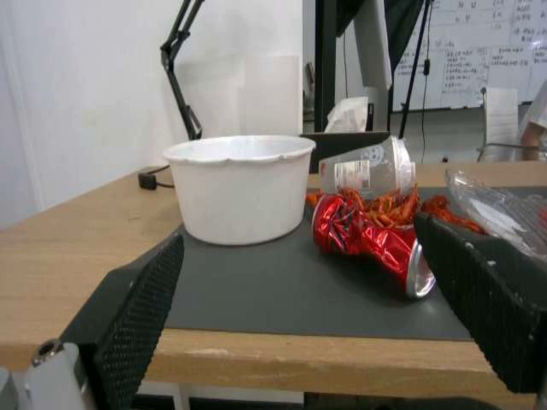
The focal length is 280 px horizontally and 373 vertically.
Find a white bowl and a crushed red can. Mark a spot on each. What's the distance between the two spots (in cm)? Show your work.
White bowl: pixel (239, 194), depth ≈ 33.6 cm
Crushed red can: pixel (370, 242), depth ≈ 25.6 cm
Offset across the image ≈ 13.6 cm
Depth offset = 33.6 - 25.6 = 8.0 cm
Total distance = sqrt(offset across the image^2 + depth offset^2) = sqrt(13.6^2 + 8.0^2) = 15.8 cm
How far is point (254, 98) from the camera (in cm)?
76.9
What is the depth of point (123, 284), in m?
0.08
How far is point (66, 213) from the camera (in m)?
0.51
